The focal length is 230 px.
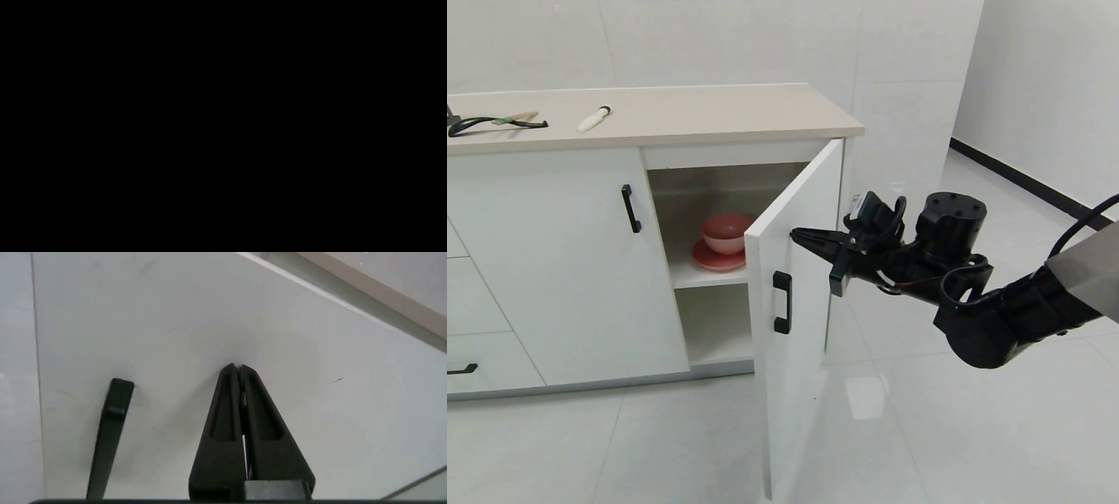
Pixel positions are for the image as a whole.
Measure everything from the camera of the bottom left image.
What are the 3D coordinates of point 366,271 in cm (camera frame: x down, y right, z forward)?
(-14.4, 19.1, 29.6)

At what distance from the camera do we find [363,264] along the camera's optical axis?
0.301 meters

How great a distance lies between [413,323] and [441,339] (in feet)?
0.105

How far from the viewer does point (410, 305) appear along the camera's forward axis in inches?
10.50

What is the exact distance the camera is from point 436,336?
261 mm

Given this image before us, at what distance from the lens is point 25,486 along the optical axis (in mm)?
587

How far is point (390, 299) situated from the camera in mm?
282

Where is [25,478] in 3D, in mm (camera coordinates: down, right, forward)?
(263, -529, 596)

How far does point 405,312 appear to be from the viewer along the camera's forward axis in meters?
0.273

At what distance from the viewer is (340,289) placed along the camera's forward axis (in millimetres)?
333

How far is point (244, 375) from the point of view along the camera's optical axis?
110 mm

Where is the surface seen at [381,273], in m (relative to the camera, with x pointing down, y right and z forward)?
(-0.137, 0.203, 0.288)

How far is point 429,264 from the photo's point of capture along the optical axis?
274 mm
